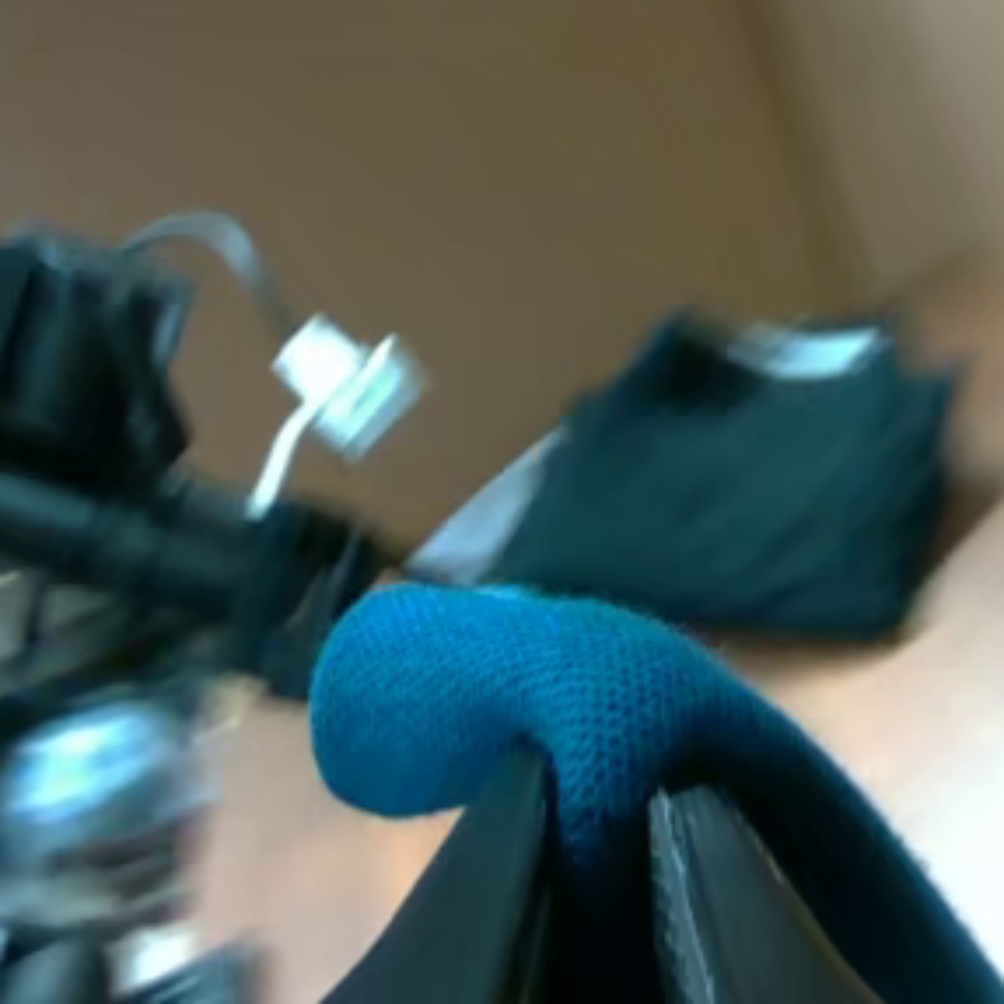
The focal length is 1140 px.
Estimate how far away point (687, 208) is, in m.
1.013
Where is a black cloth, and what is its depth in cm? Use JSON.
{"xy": [736, 512], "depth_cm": 70.5}
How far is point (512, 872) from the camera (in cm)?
6.7
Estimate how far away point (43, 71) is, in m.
0.786
